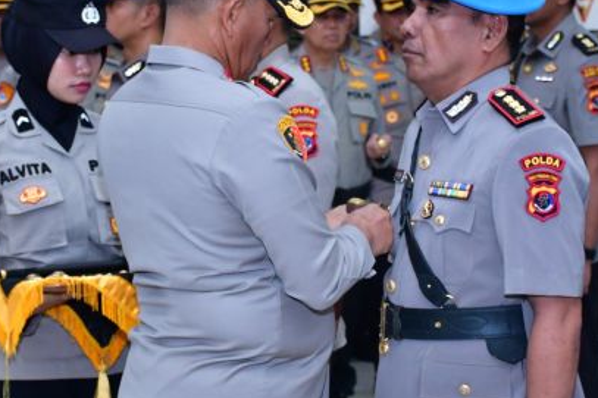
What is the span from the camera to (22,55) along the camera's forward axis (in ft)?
9.71

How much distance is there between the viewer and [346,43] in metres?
6.81

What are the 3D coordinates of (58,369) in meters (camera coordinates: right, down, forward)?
(-0.53, 0.38, 2.90)

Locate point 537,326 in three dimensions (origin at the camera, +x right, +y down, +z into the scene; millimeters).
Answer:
(422, 227, 2306)

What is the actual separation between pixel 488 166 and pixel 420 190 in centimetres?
17

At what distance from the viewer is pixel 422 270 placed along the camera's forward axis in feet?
7.83

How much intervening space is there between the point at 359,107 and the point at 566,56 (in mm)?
1819

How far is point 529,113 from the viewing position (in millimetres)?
2373

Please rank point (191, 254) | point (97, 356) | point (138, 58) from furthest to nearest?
point (138, 58) → point (97, 356) → point (191, 254)

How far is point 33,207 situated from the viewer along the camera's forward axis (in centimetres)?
290

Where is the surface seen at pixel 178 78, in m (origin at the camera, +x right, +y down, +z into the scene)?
(-0.20, -0.20, 2.18)

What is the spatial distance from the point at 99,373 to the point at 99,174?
0.45 m

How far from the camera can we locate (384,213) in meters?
2.37

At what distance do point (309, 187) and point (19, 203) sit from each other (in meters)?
0.97

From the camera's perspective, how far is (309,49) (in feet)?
20.4

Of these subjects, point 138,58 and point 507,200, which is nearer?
point 507,200

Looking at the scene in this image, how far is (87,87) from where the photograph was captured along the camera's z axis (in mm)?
2974

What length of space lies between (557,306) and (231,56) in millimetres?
721

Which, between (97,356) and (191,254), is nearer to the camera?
(191,254)

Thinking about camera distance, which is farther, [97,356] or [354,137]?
[354,137]

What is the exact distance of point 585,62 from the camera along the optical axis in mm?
4247

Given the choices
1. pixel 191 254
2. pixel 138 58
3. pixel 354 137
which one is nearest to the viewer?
pixel 191 254

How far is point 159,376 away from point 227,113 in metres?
0.47
